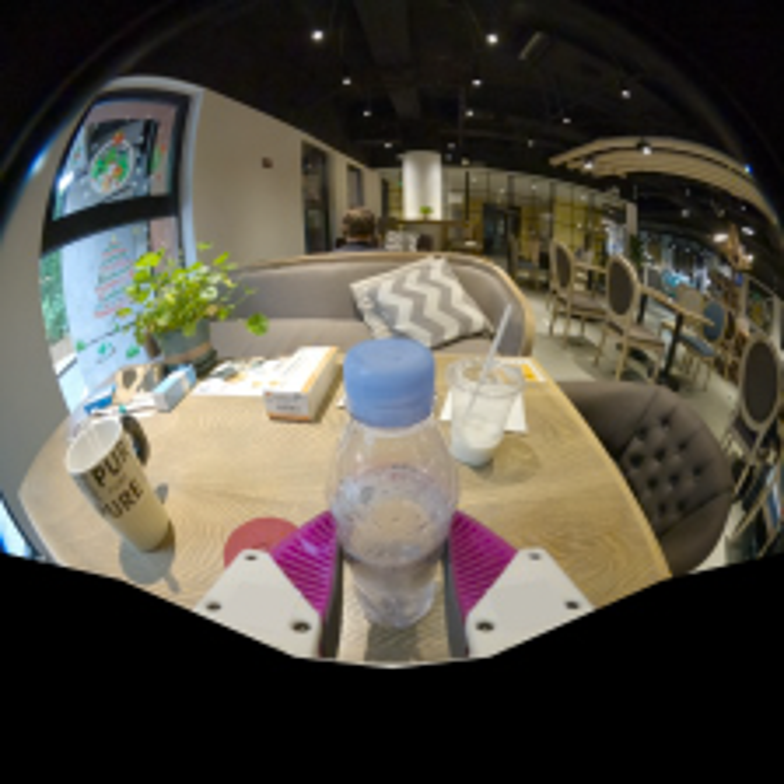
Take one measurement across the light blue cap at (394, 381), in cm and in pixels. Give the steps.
True size ≈ 2.7 cm
Endpoints: (344, 381), (432, 381)
Size in the image = 432 - 344 = 88 px
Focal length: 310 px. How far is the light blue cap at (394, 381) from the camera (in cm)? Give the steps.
Distance from the camera = focal length · true size / size in the image = 310 · 2.7 / 88 = 9.5 cm
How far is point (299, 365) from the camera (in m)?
0.479
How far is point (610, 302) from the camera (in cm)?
190.1
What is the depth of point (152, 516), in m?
0.220
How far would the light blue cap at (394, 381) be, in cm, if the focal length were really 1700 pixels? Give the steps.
Distance from the camera = focal length · true size / size in the image = 1700 · 2.7 / 88 = 52.2 cm
